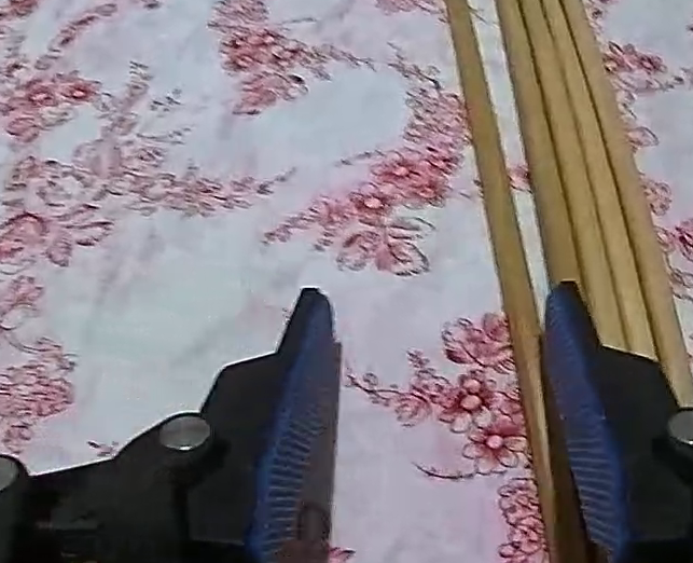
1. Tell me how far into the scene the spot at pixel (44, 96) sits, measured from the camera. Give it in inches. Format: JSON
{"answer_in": 7.0}
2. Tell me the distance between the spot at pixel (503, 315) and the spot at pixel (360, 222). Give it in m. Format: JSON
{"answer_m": 0.040}
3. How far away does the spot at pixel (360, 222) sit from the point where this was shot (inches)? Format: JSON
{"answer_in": 6.3}
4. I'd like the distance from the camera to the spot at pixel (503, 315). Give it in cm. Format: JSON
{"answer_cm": 14.7}
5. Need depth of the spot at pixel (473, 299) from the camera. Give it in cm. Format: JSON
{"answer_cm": 14.9}
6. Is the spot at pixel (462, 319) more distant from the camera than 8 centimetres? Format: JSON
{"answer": true}
